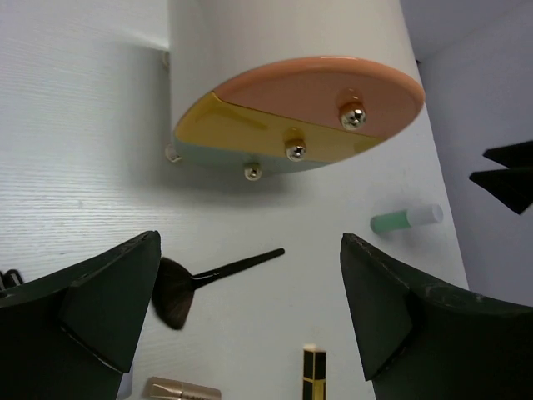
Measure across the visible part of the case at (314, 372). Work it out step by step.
True span ≈ 3.0 cm
Edge pixels: (303, 372), (326, 372)
Span in pixels = 326 - 303 = 23 px
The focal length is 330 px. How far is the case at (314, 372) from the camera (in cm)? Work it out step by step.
Distance from the camera = focal length · true span / span in pixels = 330 · 3.0 / 23 = 43.0 cm
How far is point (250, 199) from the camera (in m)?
0.45
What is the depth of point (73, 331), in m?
0.08
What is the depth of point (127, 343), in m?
0.12
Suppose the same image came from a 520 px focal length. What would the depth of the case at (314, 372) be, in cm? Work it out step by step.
Distance from the camera = focal length · true span / span in pixels = 520 · 3.0 / 23 = 67.8 cm
